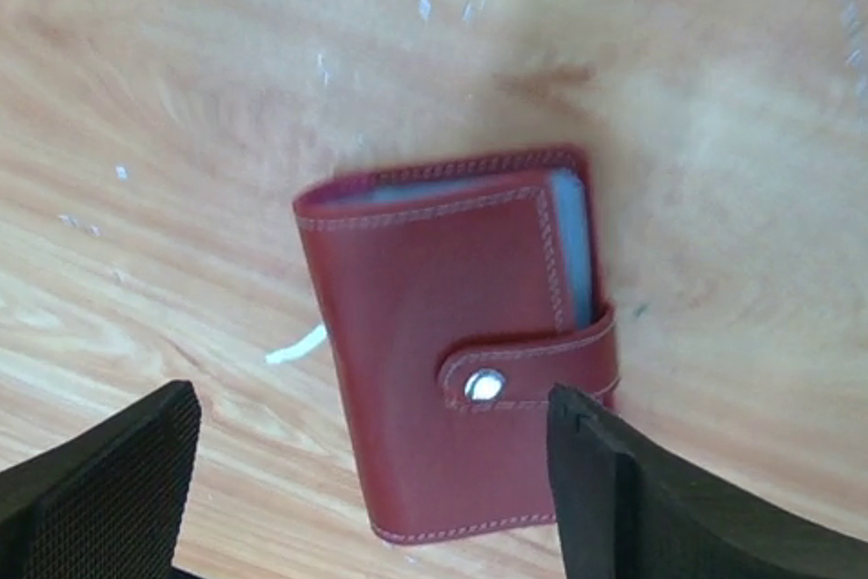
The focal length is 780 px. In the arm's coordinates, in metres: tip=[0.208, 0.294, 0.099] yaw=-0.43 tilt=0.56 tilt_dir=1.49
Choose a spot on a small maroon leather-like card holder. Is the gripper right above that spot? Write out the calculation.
Small maroon leather-like card holder: at (451, 245)
Spot straight below the gripper: (421, 313)
Gap right in the image ~ 0.007 m
Gap up in the image ~ 0.018 m
Image right, in the arm's axes = (cos(yaw), sin(yaw)) = (cos(-0.43), sin(-0.43)) = (0.909, -0.417)
Image up, in the arm's axes = (-sin(yaw), cos(yaw)) = (0.417, 0.909)
Move = gap right * image right + gap up * image up = 0.007 * (0.909, -0.417) + 0.018 * (0.417, 0.909) = (0.014, 0.013) m
Goal = tip + move = (0.208, 0.294) + (0.014, 0.013) = (0.222, 0.307) m
Distance to move = sqrt(0.014**2 + 0.013**2) = 0.019 m
Lined up (within 0.02 m)? 0.019 < 0.02, so yes
